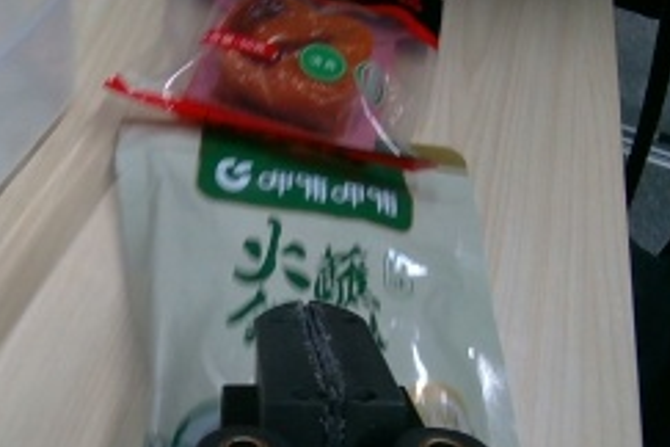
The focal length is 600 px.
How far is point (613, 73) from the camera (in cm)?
26.7
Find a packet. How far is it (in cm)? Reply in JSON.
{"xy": [299, 67], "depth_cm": 21.0}
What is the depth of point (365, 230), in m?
0.20
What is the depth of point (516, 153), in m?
0.23
